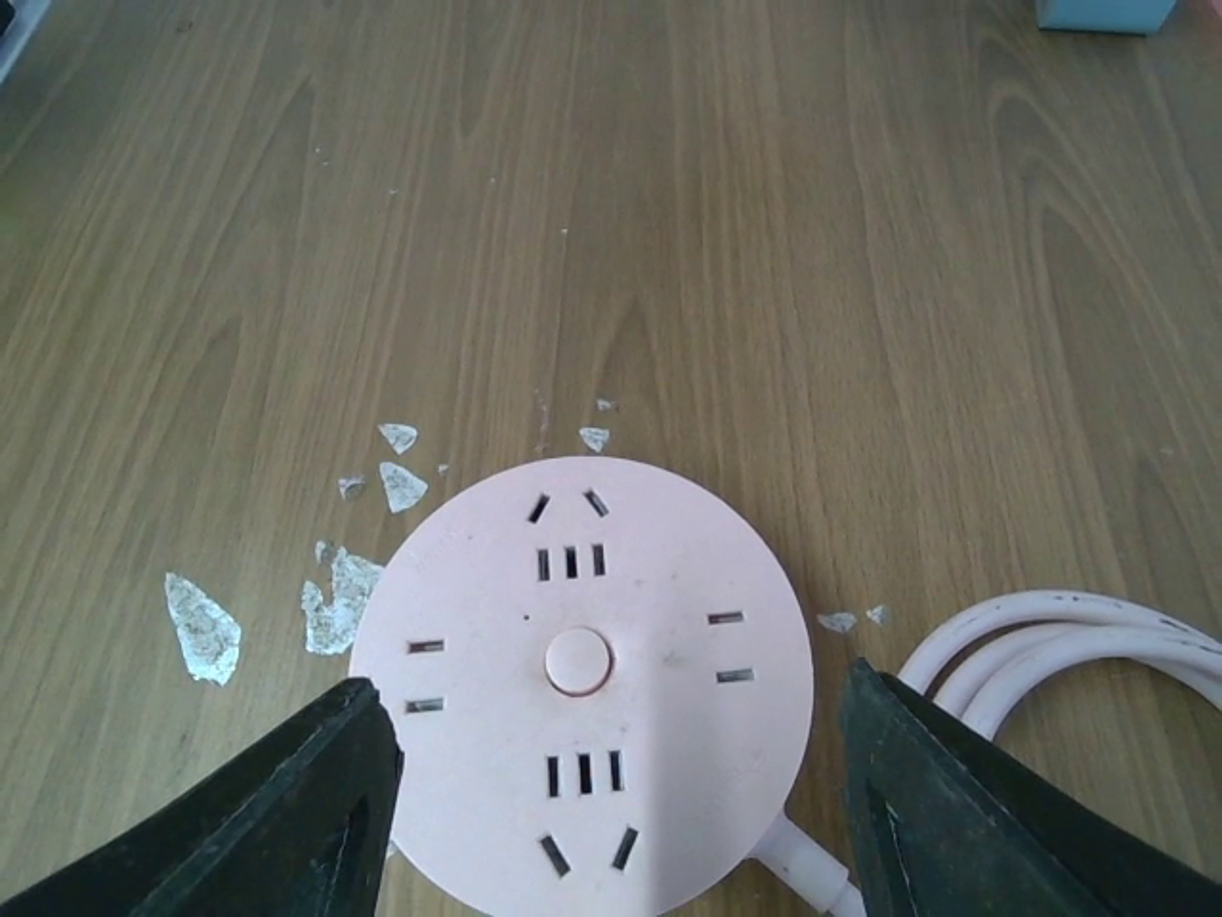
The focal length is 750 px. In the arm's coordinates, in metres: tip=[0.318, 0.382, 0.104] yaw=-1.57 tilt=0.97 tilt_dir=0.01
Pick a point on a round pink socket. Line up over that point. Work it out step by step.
Round pink socket: at (583, 648)
Where the gripper would land: (624, 775)
Offset right in the picture ≈ -0.009 m
Offset up in the picture ≈ 0.025 m
Picture right, in the arm's axes = (cos(yaw), sin(yaw)) = (cos(-1.57), sin(-1.57)) = (0.001, -1.000)
Picture up, in the arm's axes = (-sin(yaw), cos(yaw)) = (1.000, 0.001)
Move = offset right · picture right + offset up · picture up = -0.009 · (0.001, -1.000) + 0.025 · (1.000, 0.001) = (0.025, 0.009) m
Goal = tip + move = (0.318, 0.382) + (0.025, 0.009) = (0.343, 0.391) m
Length of the move = √(0.025² + 0.009²) = 0.027 m
Lined up to begin with (within 0.02 m)? 0.027 ≥ 0.02, so no
